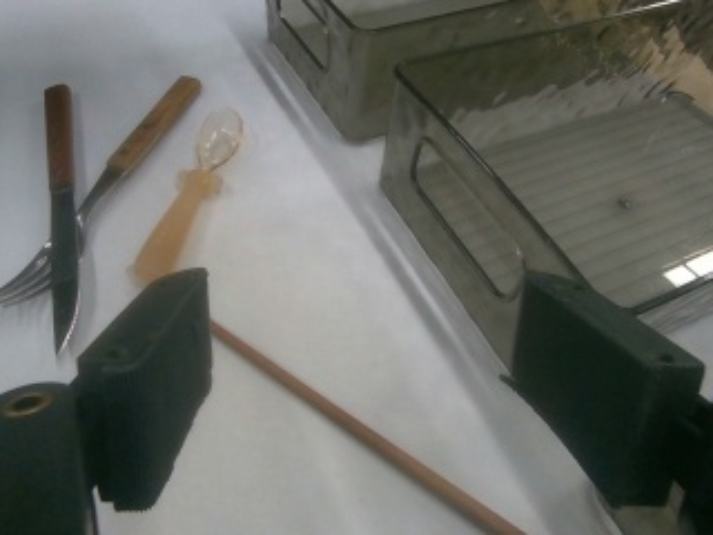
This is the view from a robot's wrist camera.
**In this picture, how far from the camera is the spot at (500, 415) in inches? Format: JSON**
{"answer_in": 8.6}

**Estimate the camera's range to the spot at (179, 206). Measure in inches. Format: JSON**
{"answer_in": 10.2}

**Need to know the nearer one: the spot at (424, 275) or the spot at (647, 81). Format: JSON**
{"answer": "spot at (424, 275)"}

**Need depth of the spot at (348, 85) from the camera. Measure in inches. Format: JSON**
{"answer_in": 11.1}

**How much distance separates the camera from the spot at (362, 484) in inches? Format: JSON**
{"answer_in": 7.7}

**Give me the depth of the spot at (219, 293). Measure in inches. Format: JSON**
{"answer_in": 9.4}

